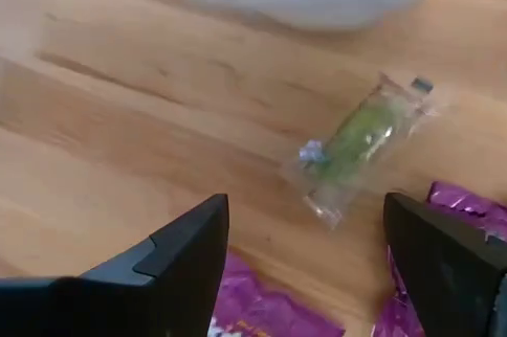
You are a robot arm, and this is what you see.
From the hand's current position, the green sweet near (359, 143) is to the right.
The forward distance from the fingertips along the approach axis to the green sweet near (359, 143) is 58 mm.
